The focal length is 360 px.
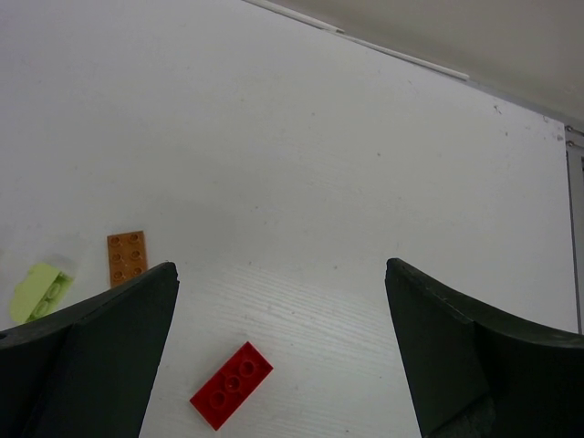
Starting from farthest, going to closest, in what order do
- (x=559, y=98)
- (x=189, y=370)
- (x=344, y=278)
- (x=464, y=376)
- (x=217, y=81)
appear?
(x=559, y=98) → (x=217, y=81) → (x=344, y=278) → (x=189, y=370) → (x=464, y=376)

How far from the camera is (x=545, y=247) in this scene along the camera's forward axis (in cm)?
42.8

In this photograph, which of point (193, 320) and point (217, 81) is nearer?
point (193, 320)

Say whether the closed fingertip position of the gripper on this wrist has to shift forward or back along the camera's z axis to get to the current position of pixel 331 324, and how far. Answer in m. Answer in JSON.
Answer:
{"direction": "forward", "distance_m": 0.195}

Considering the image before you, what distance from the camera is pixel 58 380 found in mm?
75

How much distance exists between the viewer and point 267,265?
0.354 metres

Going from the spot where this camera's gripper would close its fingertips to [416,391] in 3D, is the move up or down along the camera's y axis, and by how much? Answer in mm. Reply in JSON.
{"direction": "down", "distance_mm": 34}

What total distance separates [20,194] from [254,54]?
30.2 centimetres

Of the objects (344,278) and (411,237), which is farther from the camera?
(411,237)

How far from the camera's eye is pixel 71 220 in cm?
33.3

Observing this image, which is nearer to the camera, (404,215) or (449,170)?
(404,215)

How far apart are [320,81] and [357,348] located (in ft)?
1.054

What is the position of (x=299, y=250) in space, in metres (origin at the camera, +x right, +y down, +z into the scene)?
(0.006, 0.029, 0.366)

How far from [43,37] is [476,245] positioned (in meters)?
0.545

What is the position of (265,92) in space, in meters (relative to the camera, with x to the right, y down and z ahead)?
(-0.034, -0.155, 0.434)

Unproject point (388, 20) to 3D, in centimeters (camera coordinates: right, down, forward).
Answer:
(13.2, -28.1, 49.9)

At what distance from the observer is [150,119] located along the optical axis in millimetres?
389

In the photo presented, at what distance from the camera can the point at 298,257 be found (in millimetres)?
363

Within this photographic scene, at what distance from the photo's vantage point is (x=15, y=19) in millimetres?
404

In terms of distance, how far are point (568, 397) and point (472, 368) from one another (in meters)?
0.023

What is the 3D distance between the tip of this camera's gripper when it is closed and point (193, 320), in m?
0.204

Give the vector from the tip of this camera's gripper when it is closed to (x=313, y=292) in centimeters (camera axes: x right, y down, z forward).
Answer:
(2.4, 5.0, 20.3)

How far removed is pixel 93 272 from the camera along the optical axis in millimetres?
320

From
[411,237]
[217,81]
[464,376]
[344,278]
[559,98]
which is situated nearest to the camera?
[464,376]

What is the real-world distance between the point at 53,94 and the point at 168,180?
0.158 m

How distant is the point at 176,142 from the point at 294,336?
234 mm

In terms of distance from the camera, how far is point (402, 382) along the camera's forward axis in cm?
33.6
